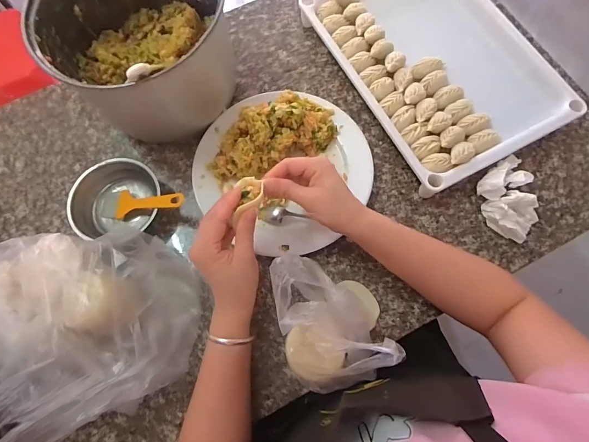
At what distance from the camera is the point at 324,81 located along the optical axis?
54.3cm

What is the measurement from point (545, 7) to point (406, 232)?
1.76 metres

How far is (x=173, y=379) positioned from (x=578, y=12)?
204.5 centimetres

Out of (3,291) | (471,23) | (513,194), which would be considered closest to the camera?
(3,291)

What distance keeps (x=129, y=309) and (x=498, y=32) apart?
65.0 centimetres

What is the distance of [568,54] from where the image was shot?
1532 millimetres

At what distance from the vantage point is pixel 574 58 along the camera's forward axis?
60.15 inches

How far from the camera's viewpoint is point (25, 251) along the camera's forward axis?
391mm

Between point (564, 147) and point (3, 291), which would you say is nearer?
point (3, 291)

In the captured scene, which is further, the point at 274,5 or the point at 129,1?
the point at 274,5

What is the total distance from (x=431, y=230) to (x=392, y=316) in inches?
5.15

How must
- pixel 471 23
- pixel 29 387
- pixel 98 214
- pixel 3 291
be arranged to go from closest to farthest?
pixel 29 387 < pixel 3 291 < pixel 98 214 < pixel 471 23

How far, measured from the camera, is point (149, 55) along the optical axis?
0.51 m

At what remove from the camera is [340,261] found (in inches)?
18.20

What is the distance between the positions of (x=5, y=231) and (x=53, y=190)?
8.6 centimetres

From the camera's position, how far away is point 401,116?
477 mm

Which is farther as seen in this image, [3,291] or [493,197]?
[493,197]

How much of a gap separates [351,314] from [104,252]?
287 mm

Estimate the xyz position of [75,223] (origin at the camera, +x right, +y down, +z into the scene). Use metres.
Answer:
(-0.294, 0.003, 0.463)

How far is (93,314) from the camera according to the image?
0.38 metres

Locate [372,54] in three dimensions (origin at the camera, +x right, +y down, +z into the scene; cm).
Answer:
(11.9, -25.0, 51.0)

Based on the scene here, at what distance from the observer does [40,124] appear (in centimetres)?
54.3

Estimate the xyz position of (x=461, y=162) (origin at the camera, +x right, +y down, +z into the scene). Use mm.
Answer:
(223, -78, 451)
